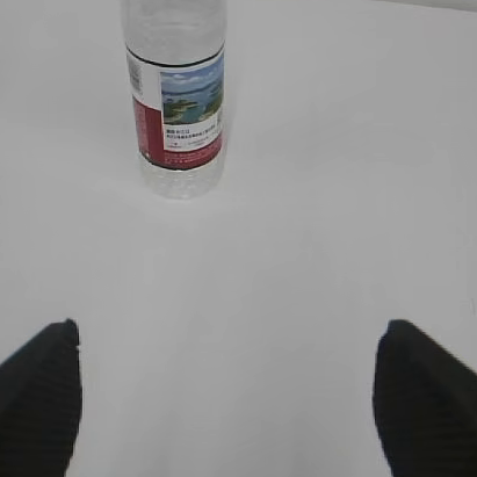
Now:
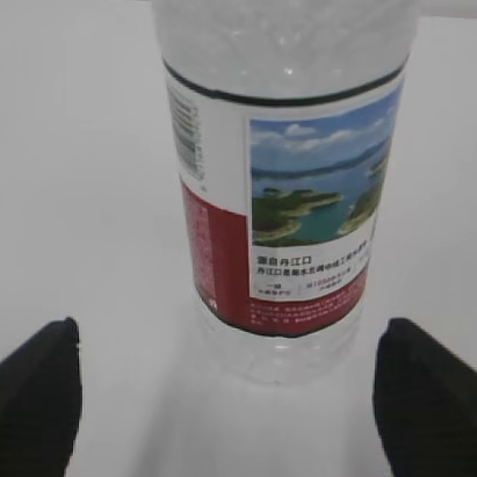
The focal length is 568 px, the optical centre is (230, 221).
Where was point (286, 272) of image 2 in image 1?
[178, 136]
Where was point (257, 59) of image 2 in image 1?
[161, 49]
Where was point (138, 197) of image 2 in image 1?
[104, 104]
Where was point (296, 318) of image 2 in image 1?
[185, 160]
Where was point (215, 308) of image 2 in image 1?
[148, 156]
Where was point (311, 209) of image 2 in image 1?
[187, 108]
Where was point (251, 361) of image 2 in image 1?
[166, 185]
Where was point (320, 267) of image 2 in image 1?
[193, 135]
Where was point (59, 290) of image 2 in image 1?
[63, 154]
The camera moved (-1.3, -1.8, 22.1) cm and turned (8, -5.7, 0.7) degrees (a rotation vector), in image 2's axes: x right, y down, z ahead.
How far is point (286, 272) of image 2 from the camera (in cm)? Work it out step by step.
Same point in image 1: (178, 136)
Lens distortion: small
Corrected for the turn = (178, 136) rotated by (-8, 5.7, -0.7) degrees = (234, 216)
Parallax in y = 216 − 272 = -56 px
Pixels from centre = 216 − 221 = -5 px
Depth = (focal length × move down − pixels from centre × move ahead) ÷ parallax = (568 × (-1.8) − (-5) × 22.1) ÷ (-56) = (-1022.4 − (-110.5)) ÷ (-56) = -911.9 ÷ (-56) = 16.3 cm
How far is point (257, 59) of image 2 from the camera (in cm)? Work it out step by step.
Same point in image 1: (161, 49)
Lens distortion: small
Corrected for the turn = (161, 49) rotated by (-8, 5.7, -0.7) degrees = (218, 134)
Parallax in y = 134 − 59 = 75 px
Pixels from centre = 134 − 221 = -87 px
Depth = (focal length × move down − pixels from centre × move ahead) ÷ parallax = (568 × (-1.8) − (-87) × 22.1) ÷ 75 = (-1022.4 − (-1922.7)) ÷ 75 = 900.3 ÷ 75 = 12.0 cm
